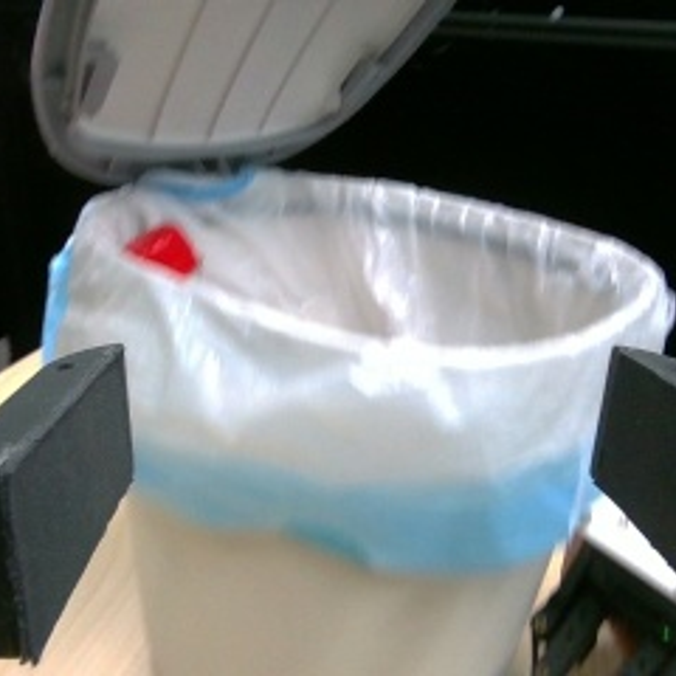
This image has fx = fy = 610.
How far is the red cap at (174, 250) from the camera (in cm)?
27.2
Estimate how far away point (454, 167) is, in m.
1.24
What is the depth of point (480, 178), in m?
1.24
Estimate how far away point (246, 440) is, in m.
0.16
